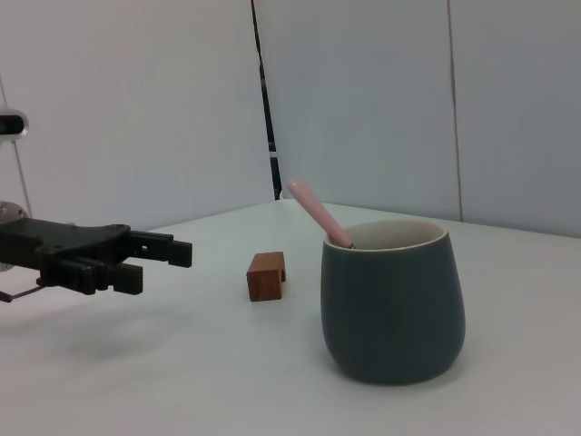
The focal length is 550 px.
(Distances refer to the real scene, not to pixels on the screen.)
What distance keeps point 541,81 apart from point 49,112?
678 mm

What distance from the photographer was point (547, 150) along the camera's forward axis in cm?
60.8

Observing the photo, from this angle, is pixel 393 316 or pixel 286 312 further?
pixel 286 312

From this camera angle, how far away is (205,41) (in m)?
0.960

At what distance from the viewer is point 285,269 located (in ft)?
2.097

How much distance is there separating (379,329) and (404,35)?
0.500 meters

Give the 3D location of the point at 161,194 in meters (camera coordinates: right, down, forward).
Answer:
(-0.235, -0.042, 0.954)

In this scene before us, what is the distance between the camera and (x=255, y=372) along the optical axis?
1.303ft

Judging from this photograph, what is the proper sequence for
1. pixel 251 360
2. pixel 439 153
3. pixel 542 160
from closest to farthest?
pixel 251 360 → pixel 542 160 → pixel 439 153

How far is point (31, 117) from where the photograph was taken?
0.821 metres

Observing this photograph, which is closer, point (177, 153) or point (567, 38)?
point (567, 38)

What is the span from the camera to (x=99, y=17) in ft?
2.805

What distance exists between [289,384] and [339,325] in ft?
0.182

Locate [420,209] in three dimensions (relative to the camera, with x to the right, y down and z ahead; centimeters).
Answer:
(17.9, -1.4, 79.3)

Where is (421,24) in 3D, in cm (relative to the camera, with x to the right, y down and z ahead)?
(15.8, -24.5, 70.0)

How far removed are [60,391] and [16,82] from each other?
56.3 cm

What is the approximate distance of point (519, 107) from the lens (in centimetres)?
62.0

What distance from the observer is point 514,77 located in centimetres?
61.6

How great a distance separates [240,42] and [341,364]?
76.3 centimetres

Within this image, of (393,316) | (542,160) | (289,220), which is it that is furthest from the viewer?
(289,220)

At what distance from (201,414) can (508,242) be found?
0.428 metres

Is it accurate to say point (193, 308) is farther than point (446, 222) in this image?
No

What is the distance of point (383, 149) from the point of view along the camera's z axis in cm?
82.3
